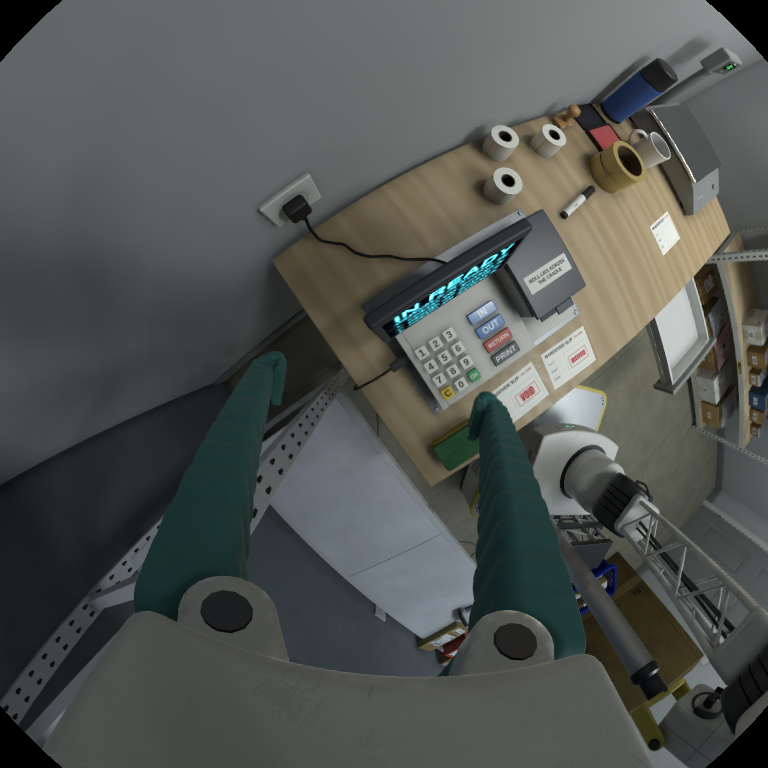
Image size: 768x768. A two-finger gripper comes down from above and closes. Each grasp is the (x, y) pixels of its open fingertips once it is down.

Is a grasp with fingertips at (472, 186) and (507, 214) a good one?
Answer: No

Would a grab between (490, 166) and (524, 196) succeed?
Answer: Yes

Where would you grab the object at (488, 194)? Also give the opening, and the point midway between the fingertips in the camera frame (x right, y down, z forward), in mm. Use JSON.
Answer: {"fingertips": [[486, 174], [517, 201]], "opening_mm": 78, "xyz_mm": [222, -370, 454]}

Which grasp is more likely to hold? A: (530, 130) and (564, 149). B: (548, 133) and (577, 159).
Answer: A

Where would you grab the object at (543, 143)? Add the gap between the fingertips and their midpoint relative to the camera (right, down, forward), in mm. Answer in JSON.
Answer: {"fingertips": [[533, 129], [561, 154]], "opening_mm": 78, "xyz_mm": [346, -512, 425]}

